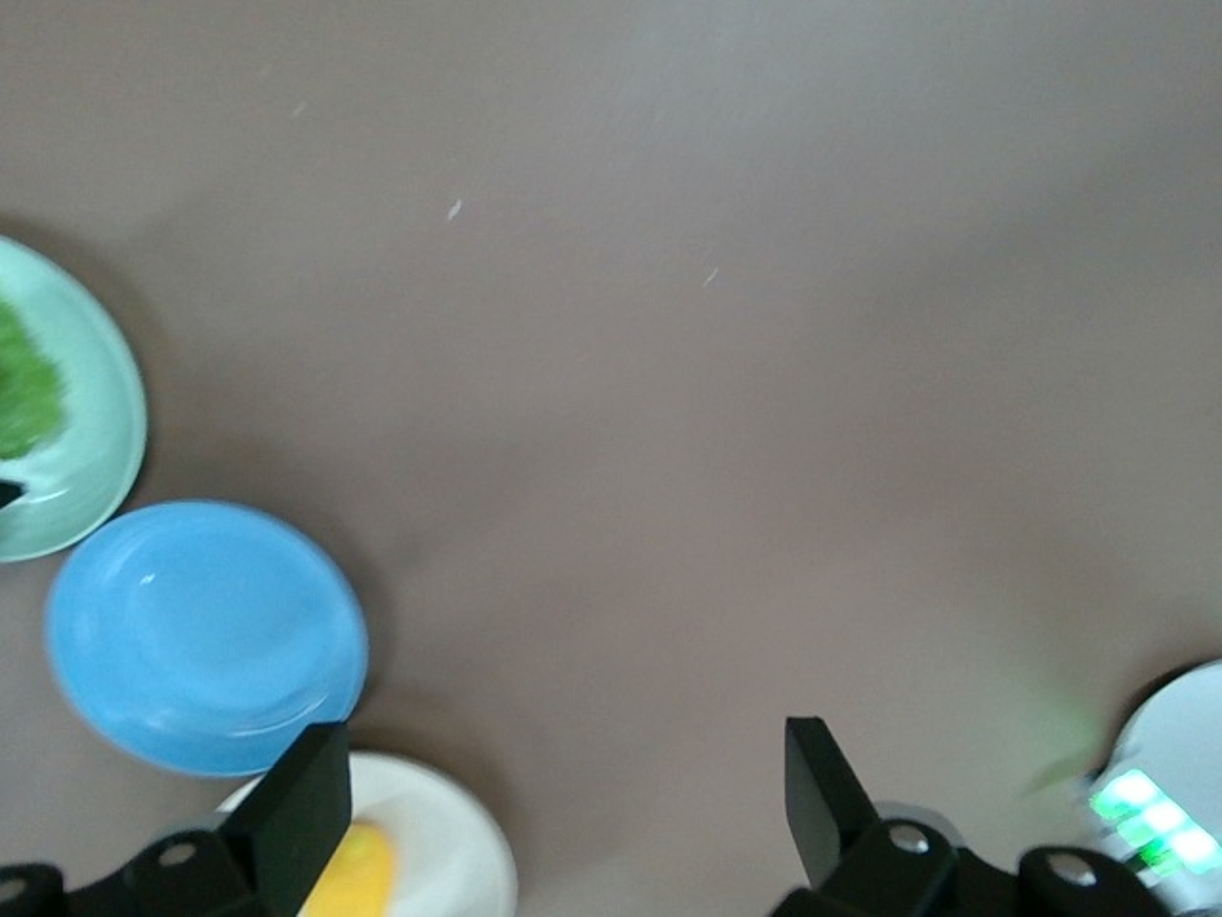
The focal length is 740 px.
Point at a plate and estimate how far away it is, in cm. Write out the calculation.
Position in the image: (205, 629)
Endpoints: (82, 716), (325, 554)
Size in pixels = √((325 - 82)² + (716 - 554)²) = 292 px
True size ≈ 19.1 cm
Distance = focal length · true size / size in pixels = 740 · 19.1 / 292 = 48.4 cm
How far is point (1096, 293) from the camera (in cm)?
46.9
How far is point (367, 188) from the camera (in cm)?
43.0
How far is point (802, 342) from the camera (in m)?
0.468
